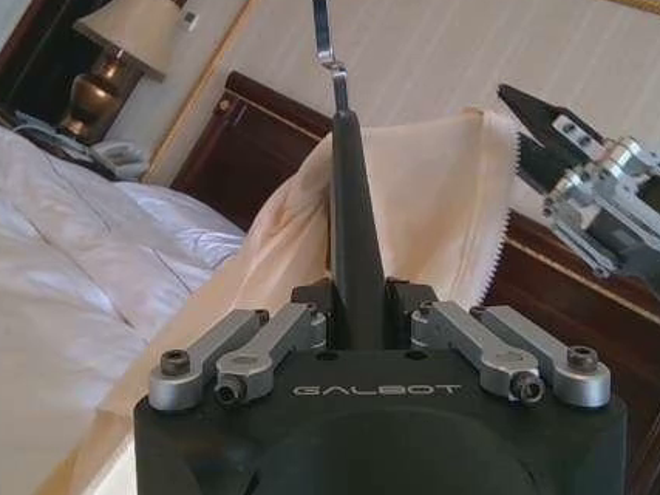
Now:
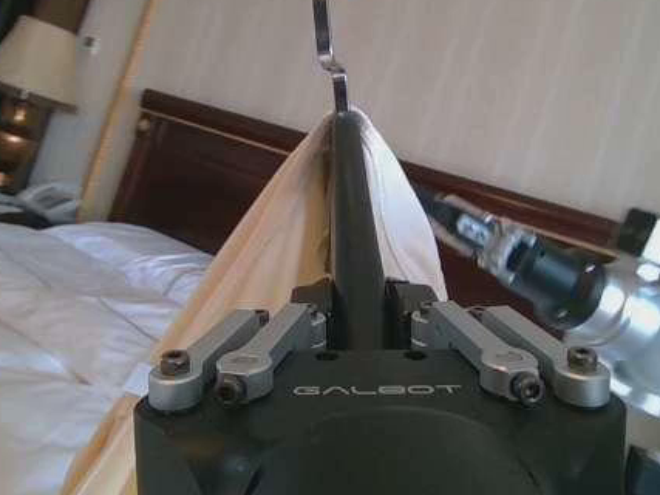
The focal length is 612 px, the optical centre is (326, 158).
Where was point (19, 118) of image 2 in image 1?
[109, 74]
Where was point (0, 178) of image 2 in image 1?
[79, 127]
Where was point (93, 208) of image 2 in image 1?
[159, 173]
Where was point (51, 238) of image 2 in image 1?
[117, 190]
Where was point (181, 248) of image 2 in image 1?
[234, 230]
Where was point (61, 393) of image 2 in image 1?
[107, 327]
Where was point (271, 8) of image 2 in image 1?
[372, 17]
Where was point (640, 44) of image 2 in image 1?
out of view
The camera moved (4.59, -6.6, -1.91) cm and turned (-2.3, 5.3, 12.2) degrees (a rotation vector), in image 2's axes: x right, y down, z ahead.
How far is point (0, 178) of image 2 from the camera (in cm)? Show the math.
Match in image 1: (79, 127)
Lens distortion: small
Corrected for the turn = (79, 127) rotated by (2.3, -5.3, -12.2) degrees = (7, 162)
Shift in y = 162 - 178 = -16 px
Pixels from centre = 162 - 158 = 4 px
Depth = (focal length · move down - pixels from centre · move ahead) / shift = (612 · (-6.6) - 4 · (-1.91)) / (-16) = (-4039.2 - (-7.64)) / (-16) = -4031.56 / (-16) = 252.0 cm
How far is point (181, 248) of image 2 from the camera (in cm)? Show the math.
Match in image 1: (234, 230)
Lens distortion: small
Corrected for the turn = (234, 230) rotated by (2.3, -5.3, -12.2) degrees = (191, 230)
Shift in y = 230 - 248 = -18 px
Pixels from centre = 230 - 158 = 72 px
Depth = (focal length · move down - pixels from centre · move ahead) / shift = (612 · (-6.6) - 72 · (-1.91)) / (-18) = (-4039.2 - (-137.52)) / (-18) = -3901.68 / (-18) = 216.8 cm
